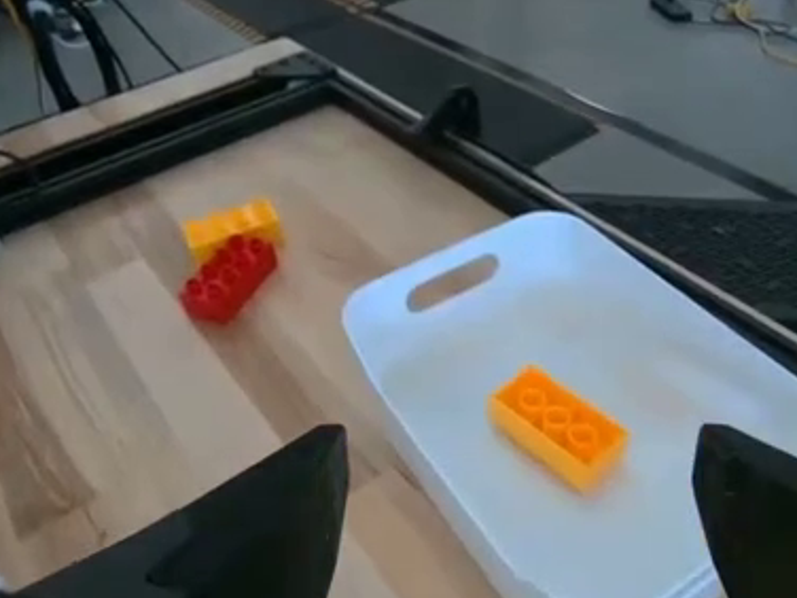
What move in the gripper's own frame would carry the fingertips to the white tray near (598, 567)? Give it in cm. Answer: 5.2 right, 14.8 down, 15.6 forward
Give me the depth of the orange block near (564, 431). Give it in cm. Digits only. Answer: 33.6
Are my fingertips within 70cm of the yellow block near (249, 219)? (Y/N) Answer: Y
In order to align with the orange block near (564, 431), should the arm translate left or right? Answer: right
